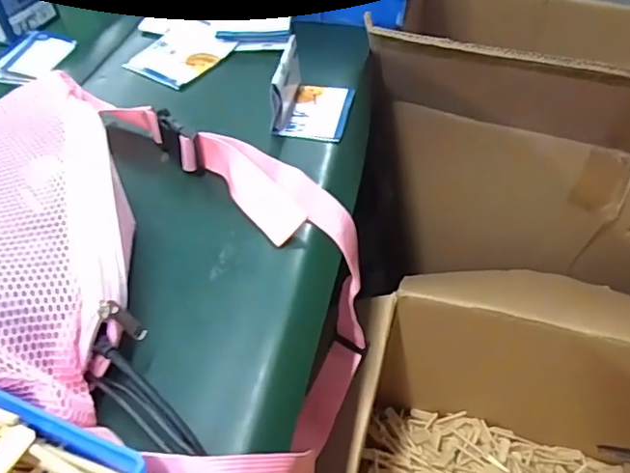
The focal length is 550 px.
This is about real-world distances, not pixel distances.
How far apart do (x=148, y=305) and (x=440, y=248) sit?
0.596m

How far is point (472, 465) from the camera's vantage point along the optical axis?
675 millimetres

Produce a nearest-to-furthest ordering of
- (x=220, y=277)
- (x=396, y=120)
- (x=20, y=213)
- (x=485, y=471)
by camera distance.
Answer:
(x=20, y=213)
(x=220, y=277)
(x=485, y=471)
(x=396, y=120)

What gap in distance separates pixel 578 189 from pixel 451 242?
0.205 m

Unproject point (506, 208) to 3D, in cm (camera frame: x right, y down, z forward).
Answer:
(28.3, -4.2, 80.1)

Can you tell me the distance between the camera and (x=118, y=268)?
1.064ft

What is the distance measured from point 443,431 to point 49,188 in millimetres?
574

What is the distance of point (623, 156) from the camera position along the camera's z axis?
67.4 centimetres

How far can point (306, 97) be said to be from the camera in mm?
516

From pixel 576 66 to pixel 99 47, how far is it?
0.491m

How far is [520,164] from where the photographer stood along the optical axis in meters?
0.756

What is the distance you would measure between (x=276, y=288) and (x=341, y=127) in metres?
0.175

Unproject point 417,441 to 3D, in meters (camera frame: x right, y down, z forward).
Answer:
(0.128, 0.257, 0.687)

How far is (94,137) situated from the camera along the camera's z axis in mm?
375

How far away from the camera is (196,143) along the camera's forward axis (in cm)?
43.4

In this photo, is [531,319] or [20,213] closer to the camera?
[20,213]

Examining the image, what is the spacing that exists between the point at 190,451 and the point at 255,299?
11.3 cm

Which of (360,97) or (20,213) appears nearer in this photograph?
(20,213)

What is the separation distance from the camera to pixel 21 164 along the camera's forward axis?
363 millimetres

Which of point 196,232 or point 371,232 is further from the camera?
point 371,232

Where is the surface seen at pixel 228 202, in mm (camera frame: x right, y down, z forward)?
(-66, -26, 429)

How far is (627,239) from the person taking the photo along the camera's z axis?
76.1 centimetres

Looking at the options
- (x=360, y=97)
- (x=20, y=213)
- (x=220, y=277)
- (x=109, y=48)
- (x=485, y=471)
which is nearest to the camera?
(x=20, y=213)
